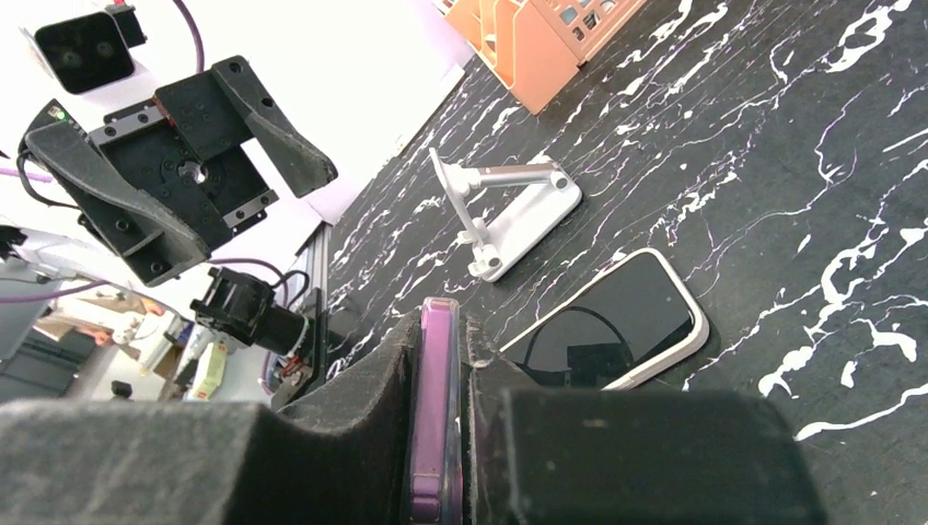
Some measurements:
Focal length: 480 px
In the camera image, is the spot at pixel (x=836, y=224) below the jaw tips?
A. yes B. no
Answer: B
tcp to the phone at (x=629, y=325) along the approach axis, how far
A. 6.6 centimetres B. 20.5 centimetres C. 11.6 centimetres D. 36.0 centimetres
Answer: A
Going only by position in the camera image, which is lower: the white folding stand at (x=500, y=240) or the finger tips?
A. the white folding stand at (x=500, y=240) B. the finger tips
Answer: B
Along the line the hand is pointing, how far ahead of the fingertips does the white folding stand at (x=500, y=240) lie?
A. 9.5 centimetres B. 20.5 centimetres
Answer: B
